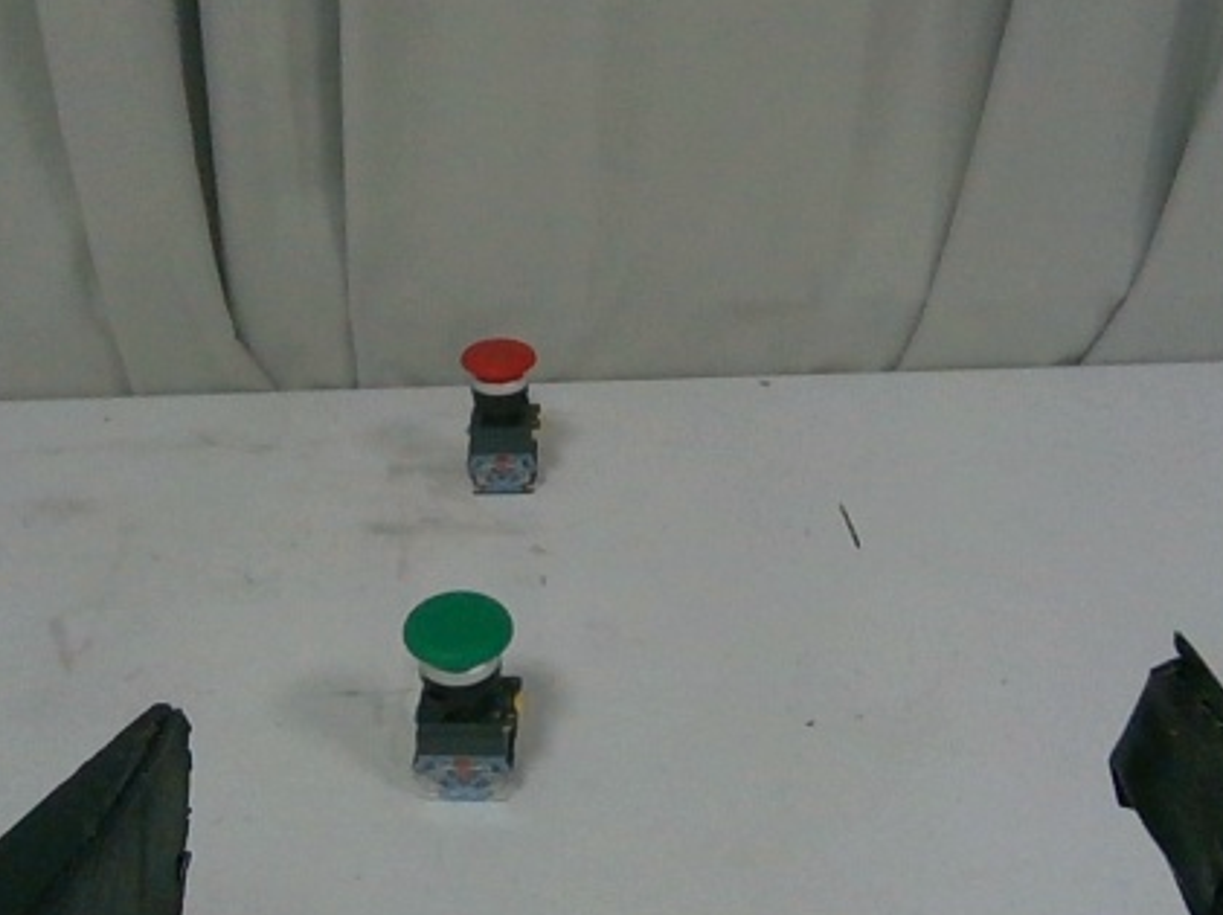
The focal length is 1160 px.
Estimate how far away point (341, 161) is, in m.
0.615
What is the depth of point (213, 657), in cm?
50.6
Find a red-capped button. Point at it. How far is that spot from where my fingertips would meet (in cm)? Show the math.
Where the fingertips would meet: pixel (615, 709), depth ≈ 10.0 cm
Red-capped button: pixel (495, 361), depth ≈ 57.7 cm
Ahead = object depth − fingertip depth = 57.7 − 10.0 = 47.7 cm
Right of the fingertips ≈ -2.3 cm
Down from the fingertips ≈ -6.6 cm
Distance = √(ahead² + right² + down²) = √(47.7² + (-2.3)² + (-6.6)²) = 48.2 cm
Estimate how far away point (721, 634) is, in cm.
51.0
